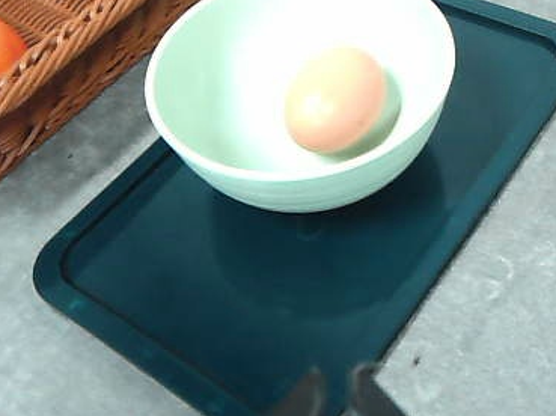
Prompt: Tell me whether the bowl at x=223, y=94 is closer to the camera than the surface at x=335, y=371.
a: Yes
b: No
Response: b

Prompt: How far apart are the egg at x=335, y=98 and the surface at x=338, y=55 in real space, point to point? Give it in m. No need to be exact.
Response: 0.03m.

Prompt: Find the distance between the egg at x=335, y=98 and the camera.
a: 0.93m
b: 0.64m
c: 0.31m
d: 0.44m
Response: c

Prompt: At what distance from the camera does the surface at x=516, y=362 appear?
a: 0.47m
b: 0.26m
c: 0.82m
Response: b

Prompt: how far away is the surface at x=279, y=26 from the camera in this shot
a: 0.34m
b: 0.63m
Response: a

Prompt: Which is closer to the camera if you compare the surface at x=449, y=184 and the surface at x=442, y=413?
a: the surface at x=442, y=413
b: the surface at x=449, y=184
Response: a

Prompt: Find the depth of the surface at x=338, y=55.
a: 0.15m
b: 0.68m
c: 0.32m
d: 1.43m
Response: c

